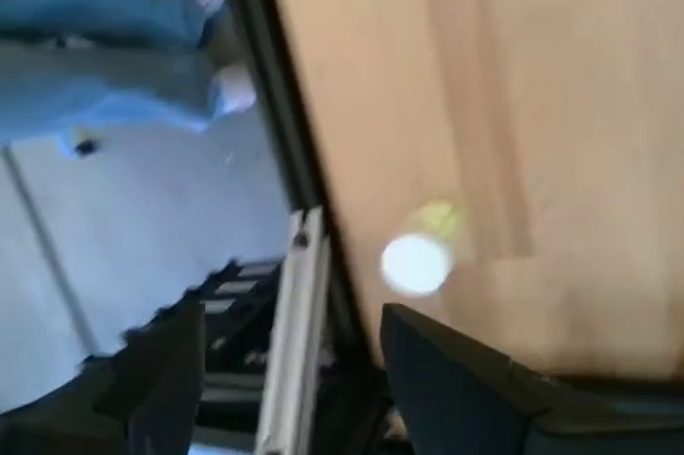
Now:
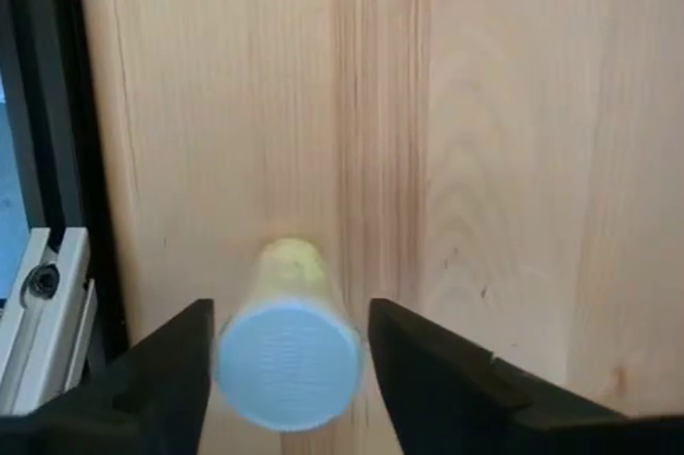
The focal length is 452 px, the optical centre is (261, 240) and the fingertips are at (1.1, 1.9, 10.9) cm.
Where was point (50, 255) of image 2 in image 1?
[303, 226]
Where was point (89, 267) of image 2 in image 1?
[324, 229]
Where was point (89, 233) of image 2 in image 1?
[322, 211]
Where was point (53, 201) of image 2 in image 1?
[296, 187]
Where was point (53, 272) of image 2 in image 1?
[306, 235]
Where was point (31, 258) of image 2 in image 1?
[294, 229]
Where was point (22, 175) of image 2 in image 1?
[279, 172]
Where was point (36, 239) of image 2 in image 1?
[295, 218]
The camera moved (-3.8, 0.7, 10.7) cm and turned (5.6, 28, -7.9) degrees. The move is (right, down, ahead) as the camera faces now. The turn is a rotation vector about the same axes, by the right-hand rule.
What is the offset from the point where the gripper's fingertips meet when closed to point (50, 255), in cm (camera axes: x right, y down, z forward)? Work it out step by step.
Match in image 1: (303, 226)
Lens distortion: small
Without the rotation = (303, 226) rotated by (-5.6, -28, 7.9) degrees = (71, 262)
Disparity in x = 71 − 50 = 21 px
Pixels from centre = 71 − 261 = -190 px
Depth = (focal length × move right − pixels from centre × move ahead) / disparity = (452 × (-3.8) − (-190) × 10.7) / 21 = (-1717.6 − (-2033)) / 21 = 315.4 / 21 = 15.0 cm
Right of the camera = (x − centre x) × depth / focal length = (50 − 261) × 15.0 / 452 = -7.0 cm
Down from the camera = (y − centre y) × depth / focal length = (255 − 240) × 15.0 / 452 = 0.5 cm
Offset = (right, down, depth) − fingertips = (-7.0, 0.5, 15.0) − (1.1, 1.9, 10.9) = (-8.1, -1.4, 4.1) cm
If I closed now, would that point be between the fingertips? no
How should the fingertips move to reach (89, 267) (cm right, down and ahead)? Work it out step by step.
Match in image 1: (324, 229)
Lens distortion: small
Without the rotation = (324, 229) rotated by (-5.6, -28, 7.9) degrees = (94, 268)
Disparity in x = 94 − 89 = 5 px, too small to triangulate
Depth by eye ≈ 14.2 cm
Right of the camera = (x − centre x) × depth / focal length = (89 − 261) × 14.2 / 452 = -5.4 cm
Down from the camera = (y − centre y) × depth / focal length = (267 − 240) × 14.2 / 452 = 0.8 cm
Offset = (right, down, depth) − fingertips = (-5.4, 0.8, 14.2) − (1.1, 1.9, 10.9) = (-6.5, -1.1, 3.3) cm
If I closed now, would that point be between the fingertips? no
